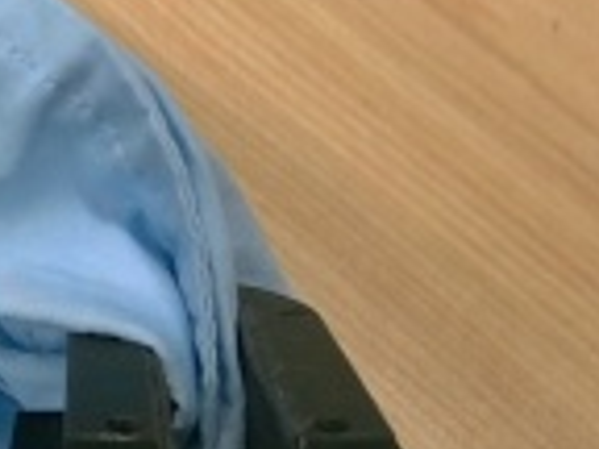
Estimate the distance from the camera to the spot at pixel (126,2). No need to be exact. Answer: 20cm from the camera.
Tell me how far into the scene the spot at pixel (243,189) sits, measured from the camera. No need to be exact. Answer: I'd say 18cm.
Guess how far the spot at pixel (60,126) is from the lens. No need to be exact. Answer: Somewhere near 10cm.
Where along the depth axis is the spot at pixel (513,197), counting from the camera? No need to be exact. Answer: Approximately 18cm.
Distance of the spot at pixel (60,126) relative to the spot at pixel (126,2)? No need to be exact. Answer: Somewhere around 11cm.
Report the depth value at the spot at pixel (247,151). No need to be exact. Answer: Approximately 18cm.
